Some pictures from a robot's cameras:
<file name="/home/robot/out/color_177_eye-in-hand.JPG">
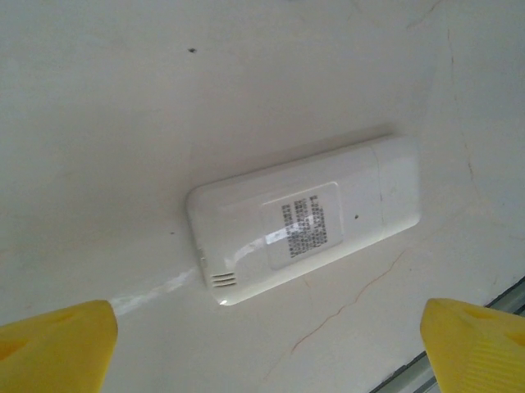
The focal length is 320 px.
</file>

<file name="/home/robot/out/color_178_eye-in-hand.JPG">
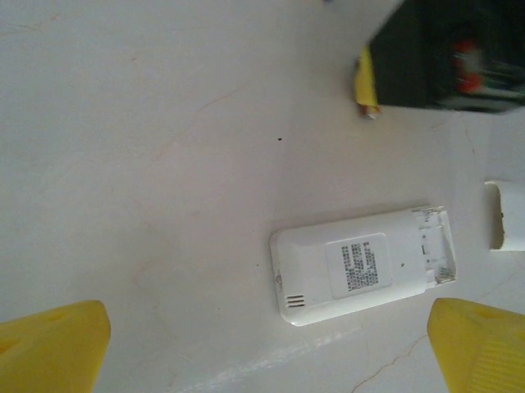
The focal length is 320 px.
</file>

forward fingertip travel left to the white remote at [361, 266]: 3.2 in
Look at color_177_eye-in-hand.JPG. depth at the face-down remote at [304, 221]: 5.7 in
